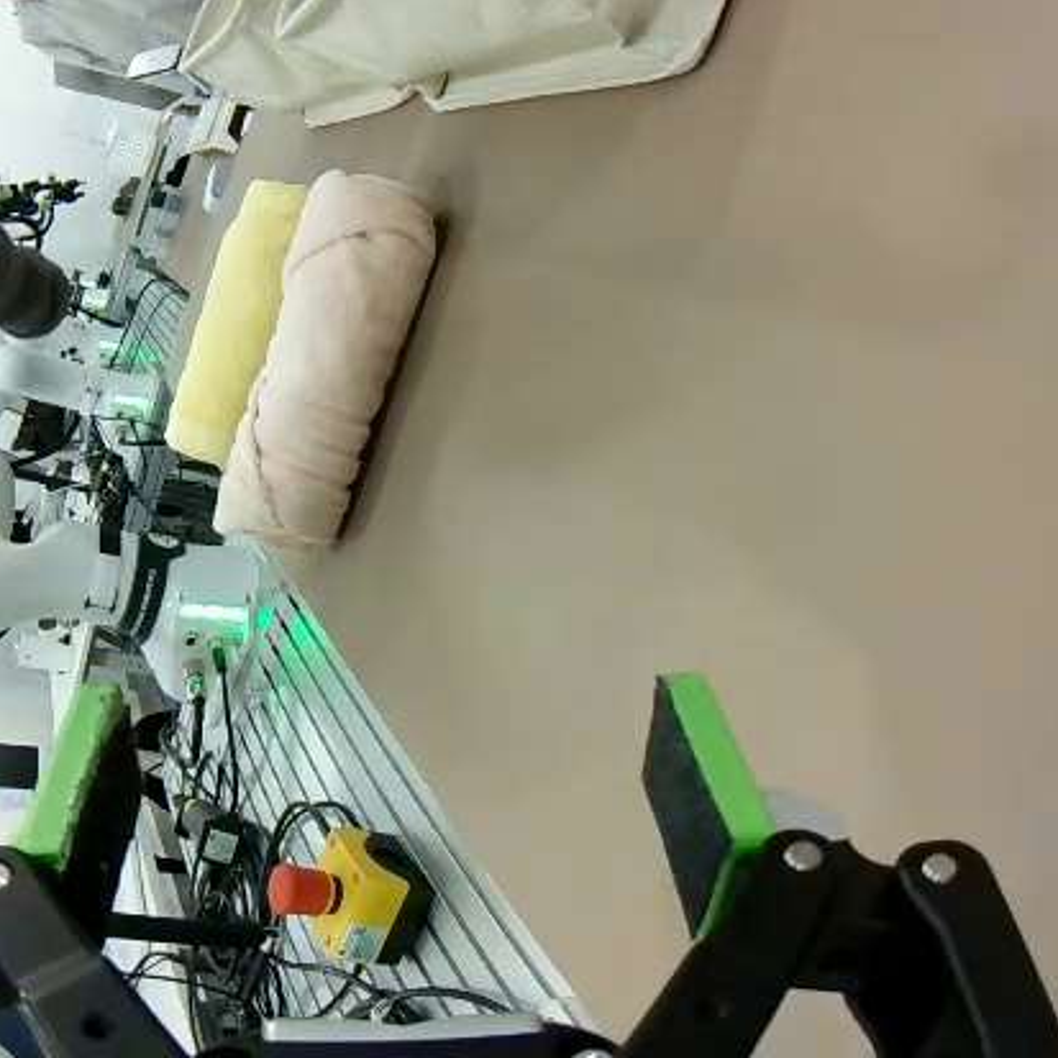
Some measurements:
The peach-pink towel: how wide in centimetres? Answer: 7.1 centimeters
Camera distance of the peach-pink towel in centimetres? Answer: 48.5 centimeters
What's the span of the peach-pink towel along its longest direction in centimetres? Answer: 20.9 centimeters
